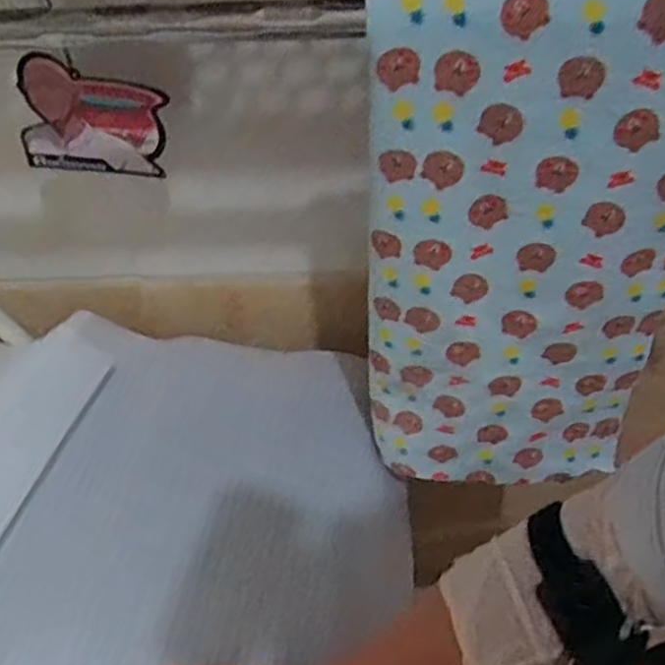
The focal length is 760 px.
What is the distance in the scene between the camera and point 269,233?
64.7 centimetres

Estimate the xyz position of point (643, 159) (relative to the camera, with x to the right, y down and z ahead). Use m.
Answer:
(0.164, -0.091, 0.396)

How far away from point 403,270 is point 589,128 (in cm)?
13.2

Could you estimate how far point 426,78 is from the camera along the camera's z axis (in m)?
0.383

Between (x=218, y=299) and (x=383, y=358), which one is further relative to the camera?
(x=218, y=299)

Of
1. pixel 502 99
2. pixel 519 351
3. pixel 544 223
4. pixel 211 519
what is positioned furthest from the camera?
pixel 211 519

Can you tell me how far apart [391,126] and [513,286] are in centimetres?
12.7

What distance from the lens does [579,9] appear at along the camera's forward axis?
14.11 inches

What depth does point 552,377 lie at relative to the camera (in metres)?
0.506

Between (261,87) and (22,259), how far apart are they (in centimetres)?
26.9

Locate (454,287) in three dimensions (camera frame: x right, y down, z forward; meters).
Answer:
(0.075, -0.027, 0.464)

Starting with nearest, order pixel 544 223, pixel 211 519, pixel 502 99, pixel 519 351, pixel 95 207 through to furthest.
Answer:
1. pixel 502 99
2. pixel 544 223
3. pixel 519 351
4. pixel 211 519
5. pixel 95 207

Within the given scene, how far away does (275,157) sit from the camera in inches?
23.33

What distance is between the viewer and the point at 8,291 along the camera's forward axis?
0.693 metres

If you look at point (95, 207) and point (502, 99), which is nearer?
point (502, 99)

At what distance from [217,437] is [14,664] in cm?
20.0

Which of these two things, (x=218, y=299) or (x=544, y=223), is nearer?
(x=544, y=223)

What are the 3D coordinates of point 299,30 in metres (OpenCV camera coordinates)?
(-0.016, -0.147, 0.380)

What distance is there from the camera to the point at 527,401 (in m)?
0.522

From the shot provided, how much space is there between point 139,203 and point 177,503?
24.7cm

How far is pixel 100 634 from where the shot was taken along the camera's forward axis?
500mm

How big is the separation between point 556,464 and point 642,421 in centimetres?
25.9

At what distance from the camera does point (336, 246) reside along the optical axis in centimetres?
64.9
